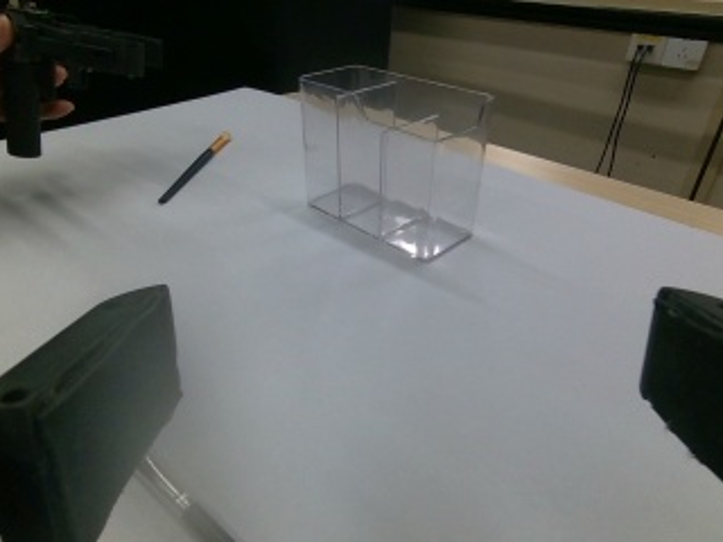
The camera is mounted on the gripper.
- the surface at <82, 204> distance from lens: 40 cm
- spatial distance the surface at <575, 123> to the surface at <82, 204>: 142 cm
- distance from camera to the surface at <68, 518>: 6 cm
- the surface at <575, 123>-the surface at <669, 245> closer to camera: the surface at <669, 245>
- the surface at <330, 30> depth from viewpoint: 128 cm
